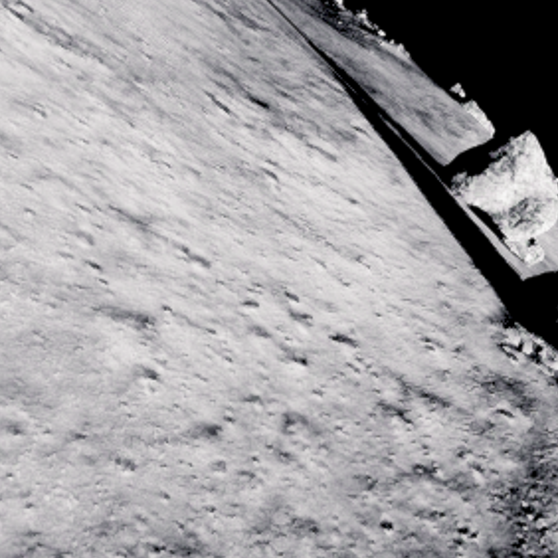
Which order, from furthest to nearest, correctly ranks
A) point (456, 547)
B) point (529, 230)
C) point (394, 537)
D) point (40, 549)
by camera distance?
point (529, 230), point (456, 547), point (394, 537), point (40, 549)

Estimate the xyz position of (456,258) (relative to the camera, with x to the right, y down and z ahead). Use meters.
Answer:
(8.96, -1.25, 32.36)

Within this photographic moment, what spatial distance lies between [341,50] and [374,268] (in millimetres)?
48661

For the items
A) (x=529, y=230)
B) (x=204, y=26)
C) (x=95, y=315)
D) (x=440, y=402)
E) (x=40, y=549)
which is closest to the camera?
(x=40, y=549)

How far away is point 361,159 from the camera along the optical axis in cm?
3264

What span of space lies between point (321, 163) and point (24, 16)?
47.5 feet

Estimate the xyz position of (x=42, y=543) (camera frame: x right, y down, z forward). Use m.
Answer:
(-3.47, 3.79, 9.75)

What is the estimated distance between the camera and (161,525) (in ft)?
38.1

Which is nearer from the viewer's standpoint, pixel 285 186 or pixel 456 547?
pixel 456 547

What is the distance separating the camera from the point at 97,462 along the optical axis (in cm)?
1132

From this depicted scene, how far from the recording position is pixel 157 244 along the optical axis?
1623cm

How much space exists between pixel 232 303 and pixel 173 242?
2292 mm

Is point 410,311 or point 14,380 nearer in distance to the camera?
point 14,380

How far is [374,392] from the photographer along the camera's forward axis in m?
19.9

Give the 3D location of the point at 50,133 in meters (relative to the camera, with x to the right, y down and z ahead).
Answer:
(-5.64, -3.65, 15.20)

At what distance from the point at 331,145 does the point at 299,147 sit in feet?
12.0

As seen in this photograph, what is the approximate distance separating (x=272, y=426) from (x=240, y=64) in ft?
60.6

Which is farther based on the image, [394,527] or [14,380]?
[394,527]

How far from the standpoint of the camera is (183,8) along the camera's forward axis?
26.9m

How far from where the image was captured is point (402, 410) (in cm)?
2041

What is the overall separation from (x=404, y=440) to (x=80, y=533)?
11.4 m

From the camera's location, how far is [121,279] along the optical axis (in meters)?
14.5

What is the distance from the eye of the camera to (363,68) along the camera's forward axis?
67717 millimetres
